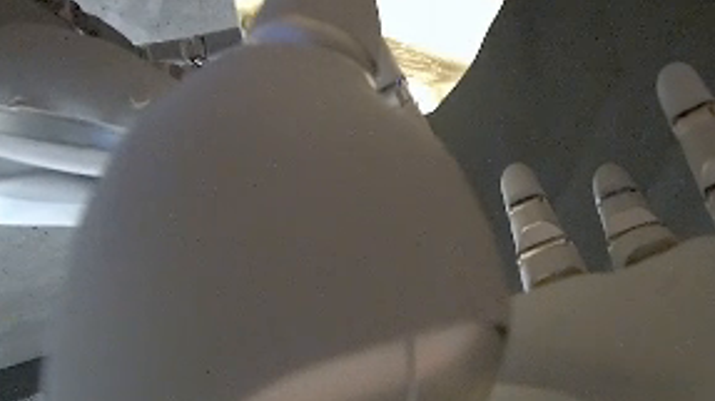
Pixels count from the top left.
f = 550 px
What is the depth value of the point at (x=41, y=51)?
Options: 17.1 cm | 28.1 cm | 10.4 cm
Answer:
17.1 cm
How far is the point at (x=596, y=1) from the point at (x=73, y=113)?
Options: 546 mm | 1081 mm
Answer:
546 mm
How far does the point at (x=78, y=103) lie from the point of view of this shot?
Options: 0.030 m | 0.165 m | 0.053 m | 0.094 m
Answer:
0.165 m
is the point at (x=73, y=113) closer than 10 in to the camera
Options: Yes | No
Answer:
Yes
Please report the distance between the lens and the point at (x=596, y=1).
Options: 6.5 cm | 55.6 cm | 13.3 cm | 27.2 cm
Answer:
55.6 cm
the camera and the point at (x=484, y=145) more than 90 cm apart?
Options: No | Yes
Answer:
No
